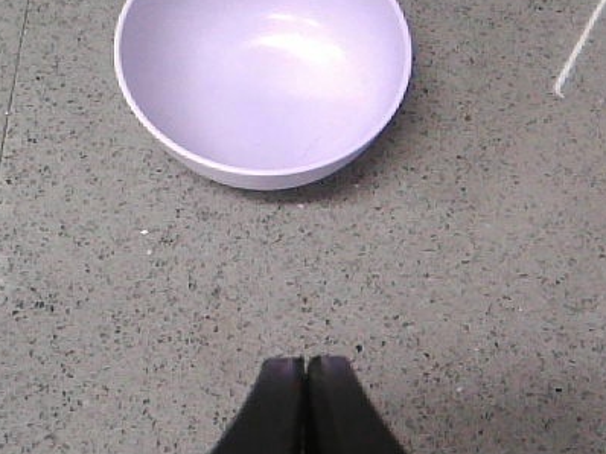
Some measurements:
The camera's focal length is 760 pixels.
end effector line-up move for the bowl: 2.1 cm left, then 1.7 cm up.
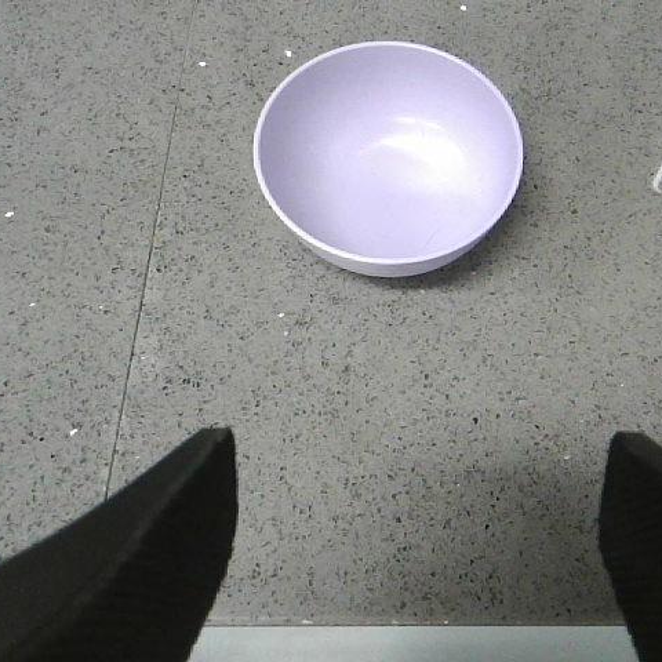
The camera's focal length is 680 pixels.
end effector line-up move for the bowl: 1.8 cm left, then 1.5 cm up.
